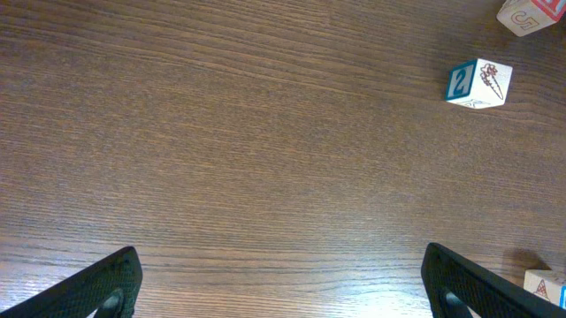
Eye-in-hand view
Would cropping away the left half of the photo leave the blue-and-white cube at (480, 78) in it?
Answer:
Yes.
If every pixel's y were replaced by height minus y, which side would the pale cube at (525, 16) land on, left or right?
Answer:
Right.
